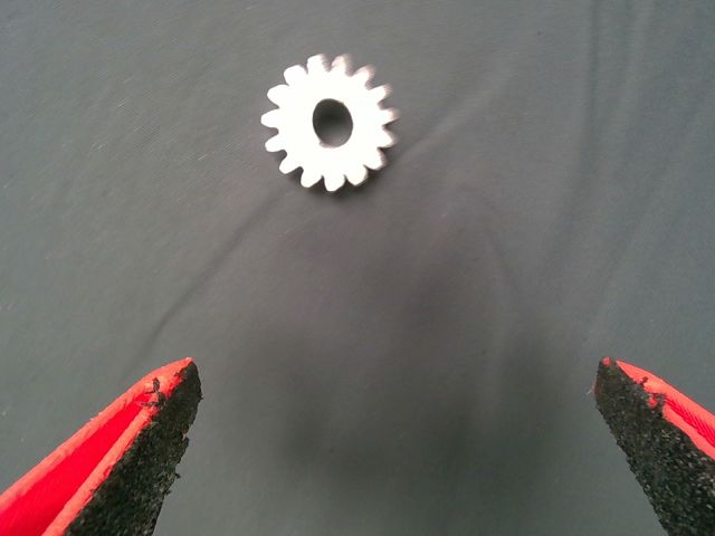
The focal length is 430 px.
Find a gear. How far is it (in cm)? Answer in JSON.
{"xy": [324, 83], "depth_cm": 14.2}
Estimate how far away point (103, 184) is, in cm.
15.0
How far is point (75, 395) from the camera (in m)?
0.159
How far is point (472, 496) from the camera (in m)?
0.183
